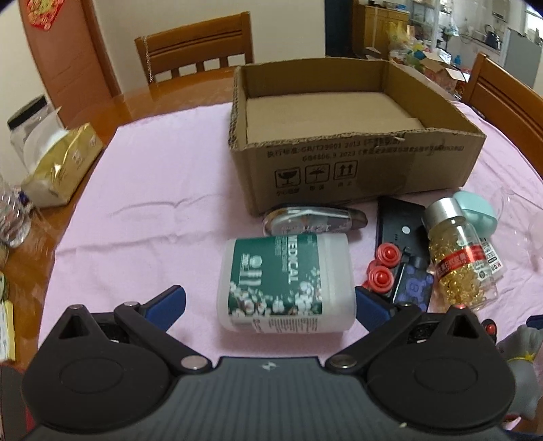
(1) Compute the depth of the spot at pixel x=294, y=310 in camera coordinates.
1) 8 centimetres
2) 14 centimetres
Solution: 2
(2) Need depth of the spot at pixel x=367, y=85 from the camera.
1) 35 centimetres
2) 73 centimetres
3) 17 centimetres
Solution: 1
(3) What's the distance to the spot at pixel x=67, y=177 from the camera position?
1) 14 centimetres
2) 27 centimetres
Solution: 2
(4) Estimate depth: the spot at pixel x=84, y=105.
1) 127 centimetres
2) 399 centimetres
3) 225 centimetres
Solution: 1
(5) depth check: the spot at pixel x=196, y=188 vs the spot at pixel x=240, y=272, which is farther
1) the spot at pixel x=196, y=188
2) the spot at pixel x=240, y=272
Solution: 1
